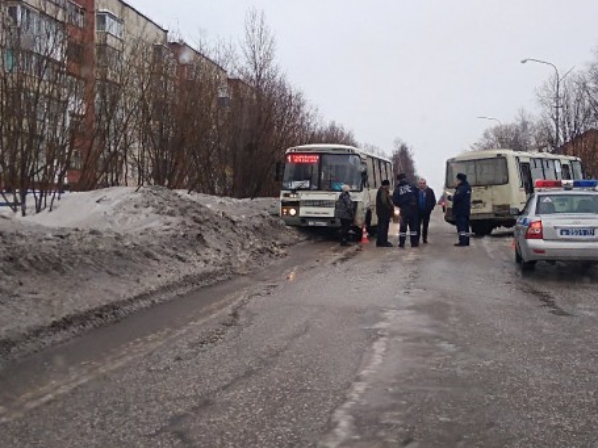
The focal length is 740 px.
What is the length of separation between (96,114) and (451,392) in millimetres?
14490

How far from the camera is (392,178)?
3118 centimetres

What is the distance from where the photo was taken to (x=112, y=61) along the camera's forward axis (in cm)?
1878

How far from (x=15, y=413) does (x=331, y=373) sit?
2262mm

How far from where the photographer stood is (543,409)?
4.83 metres

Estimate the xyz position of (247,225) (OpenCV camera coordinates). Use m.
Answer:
(-1.38, 0.03, 20.33)

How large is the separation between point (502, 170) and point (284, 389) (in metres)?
21.8

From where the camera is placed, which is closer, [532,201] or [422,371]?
[422,371]

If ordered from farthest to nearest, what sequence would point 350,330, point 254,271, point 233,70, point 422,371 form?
point 233,70 > point 254,271 > point 350,330 > point 422,371

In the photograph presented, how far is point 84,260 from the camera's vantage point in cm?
1039

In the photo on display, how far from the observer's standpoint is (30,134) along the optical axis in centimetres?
1557

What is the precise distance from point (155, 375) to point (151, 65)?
52.8 ft

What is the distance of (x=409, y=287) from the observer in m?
11.2

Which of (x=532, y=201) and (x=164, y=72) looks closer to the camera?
(x=532, y=201)

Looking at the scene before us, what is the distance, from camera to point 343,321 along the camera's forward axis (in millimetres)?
8268

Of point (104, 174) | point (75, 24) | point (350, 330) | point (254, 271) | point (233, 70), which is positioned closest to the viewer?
point (350, 330)

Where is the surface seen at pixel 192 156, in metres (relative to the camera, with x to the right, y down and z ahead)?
(-3.59, -2.29, 25.45)

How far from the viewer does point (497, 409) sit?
4864 mm

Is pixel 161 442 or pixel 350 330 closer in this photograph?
pixel 161 442

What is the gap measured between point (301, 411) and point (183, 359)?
1907 mm

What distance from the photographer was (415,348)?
679cm

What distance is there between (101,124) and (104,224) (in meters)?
4.83

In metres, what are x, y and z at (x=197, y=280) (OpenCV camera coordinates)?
(-1.57, 0.88, 11.79)
